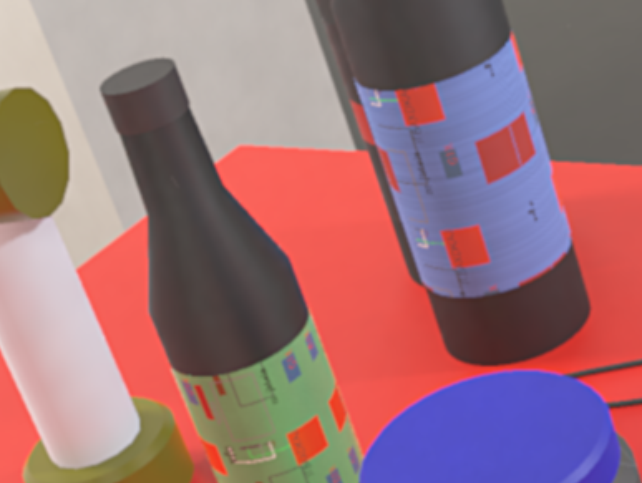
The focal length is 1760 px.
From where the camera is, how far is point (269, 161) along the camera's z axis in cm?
115.7

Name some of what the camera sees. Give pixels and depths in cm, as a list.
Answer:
- bottle (442,85): 77.8 cm

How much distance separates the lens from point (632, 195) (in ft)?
3.133

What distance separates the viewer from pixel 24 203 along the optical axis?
748 mm

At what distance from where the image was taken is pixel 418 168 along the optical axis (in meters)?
0.802
